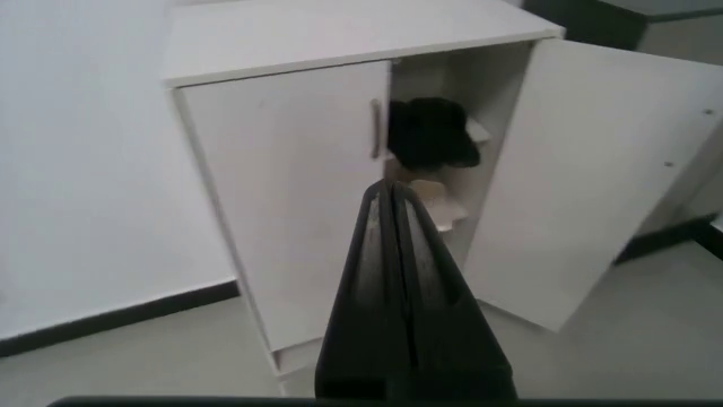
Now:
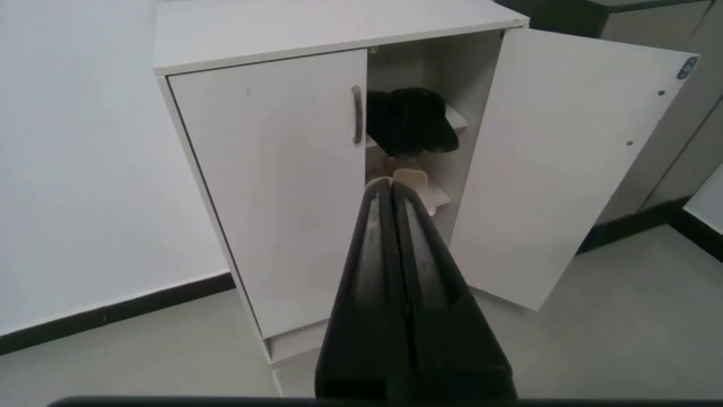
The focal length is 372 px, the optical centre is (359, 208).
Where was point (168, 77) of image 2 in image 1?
[179, 88]
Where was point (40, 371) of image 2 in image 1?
[46, 375]
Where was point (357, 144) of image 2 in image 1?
[375, 158]
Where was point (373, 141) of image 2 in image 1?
[391, 155]
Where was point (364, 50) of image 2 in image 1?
[385, 61]
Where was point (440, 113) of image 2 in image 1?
[460, 125]
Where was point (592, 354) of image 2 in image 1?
[612, 378]
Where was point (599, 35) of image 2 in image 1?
[636, 46]
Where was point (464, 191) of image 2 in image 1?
[484, 206]
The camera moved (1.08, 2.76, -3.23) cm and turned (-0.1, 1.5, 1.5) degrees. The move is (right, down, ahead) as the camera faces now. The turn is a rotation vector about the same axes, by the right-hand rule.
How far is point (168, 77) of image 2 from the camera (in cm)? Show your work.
Match in image 1: (179, 88)
Lens distortion: small
Corrected for the turn = (179, 88) rotated by (0.1, -1.5, -1.5) degrees = (164, 91)
Parallax in y = 91 - 77 = 14 px
Pixels from centre = 91 - 208 = -117 px
Depth = (focal length * move down - pixels from centre * move ahead) / parallax = (372 * 2.76 - (-117) * (-3.23)) / 14 = (1026.72 - 377.91) / 14 = 648.81 / 14 = 46.3 cm
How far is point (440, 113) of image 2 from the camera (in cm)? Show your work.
Match in image 1: (460, 125)
Lens distortion: small
Corrected for the turn = (460, 125) rotated by (0.1, -1.5, -1.5) degrees = (447, 122)
Parallax in y = 122 - 113 = 9 px, too small to triangulate
Estimated depth: about 79.2 cm
